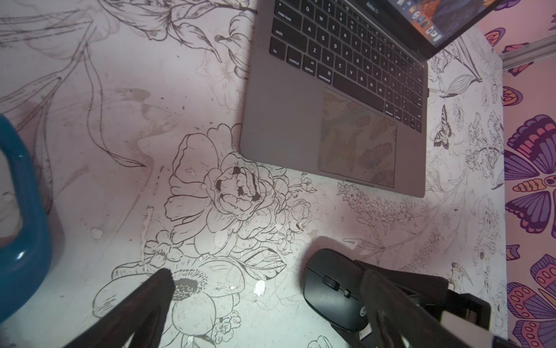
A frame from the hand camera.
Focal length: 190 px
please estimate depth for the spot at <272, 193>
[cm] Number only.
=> 18.5
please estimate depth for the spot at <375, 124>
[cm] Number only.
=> 25.1
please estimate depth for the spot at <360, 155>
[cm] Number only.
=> 23.4
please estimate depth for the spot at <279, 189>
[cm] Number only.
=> 18.8
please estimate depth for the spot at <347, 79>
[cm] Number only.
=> 22.8
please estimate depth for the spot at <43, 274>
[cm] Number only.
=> 10.9
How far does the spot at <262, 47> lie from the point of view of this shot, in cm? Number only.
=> 17.6
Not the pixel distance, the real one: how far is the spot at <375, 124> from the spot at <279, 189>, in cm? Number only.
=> 16.0
